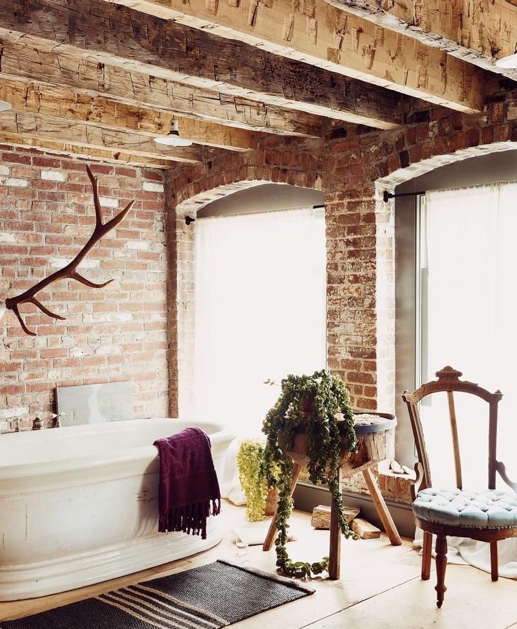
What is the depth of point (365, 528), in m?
4.23
